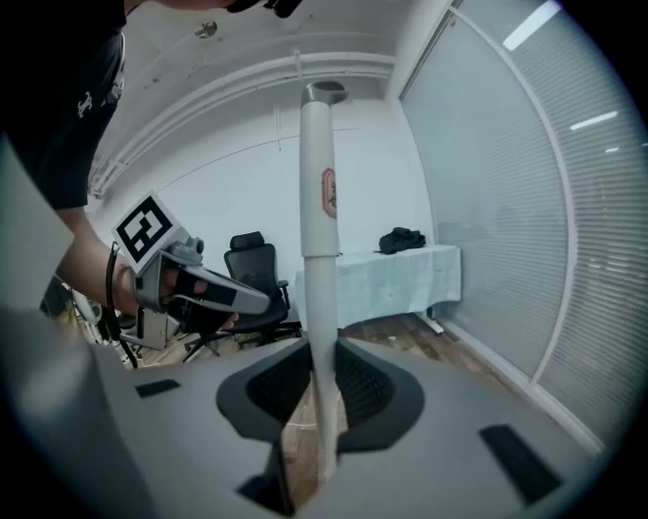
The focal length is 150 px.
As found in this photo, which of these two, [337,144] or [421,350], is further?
[337,144]

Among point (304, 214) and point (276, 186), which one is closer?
point (304, 214)

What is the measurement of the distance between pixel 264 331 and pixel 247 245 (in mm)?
852

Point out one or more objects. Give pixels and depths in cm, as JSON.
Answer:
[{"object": "upright white handle", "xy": [315, 234], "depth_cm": 9.5}]

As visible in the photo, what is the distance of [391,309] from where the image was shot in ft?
3.280

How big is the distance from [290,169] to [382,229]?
3.718ft

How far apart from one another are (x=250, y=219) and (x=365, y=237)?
121.0cm

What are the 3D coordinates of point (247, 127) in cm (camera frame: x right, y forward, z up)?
(-92.3, 136.8, 162.0)

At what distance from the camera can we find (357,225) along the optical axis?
1.472 m

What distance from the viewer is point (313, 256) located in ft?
0.317

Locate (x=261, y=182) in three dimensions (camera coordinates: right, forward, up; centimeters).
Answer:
(-66.8, 145.8, 84.4)

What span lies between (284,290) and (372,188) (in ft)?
4.253

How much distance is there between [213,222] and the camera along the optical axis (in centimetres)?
151.6

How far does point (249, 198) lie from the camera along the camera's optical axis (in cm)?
148.0

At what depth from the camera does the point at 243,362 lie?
0.065m

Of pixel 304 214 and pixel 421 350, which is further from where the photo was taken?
pixel 421 350

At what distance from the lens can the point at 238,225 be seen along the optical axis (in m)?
1.519

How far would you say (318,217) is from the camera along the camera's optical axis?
9.4 centimetres
